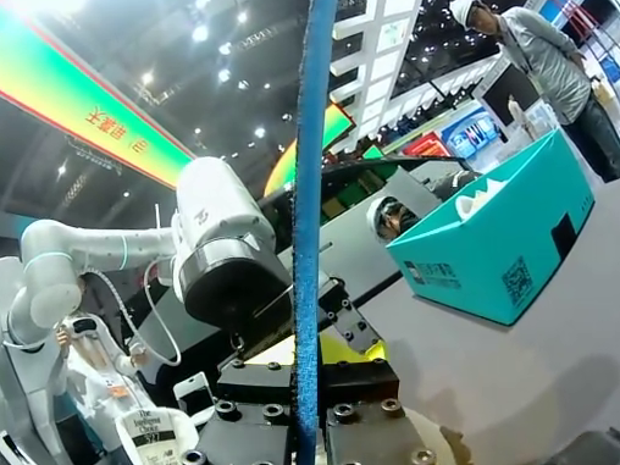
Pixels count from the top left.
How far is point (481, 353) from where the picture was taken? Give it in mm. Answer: Roughly 222 mm.
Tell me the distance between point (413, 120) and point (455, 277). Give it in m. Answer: Straight line: 8.468 m.
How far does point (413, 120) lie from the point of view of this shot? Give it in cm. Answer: It's 728.0 cm away.
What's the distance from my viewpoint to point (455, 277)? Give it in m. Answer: About 0.310 m from the camera.
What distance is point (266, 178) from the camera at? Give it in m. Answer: About 6.827 m.
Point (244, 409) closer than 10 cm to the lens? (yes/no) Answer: Yes.
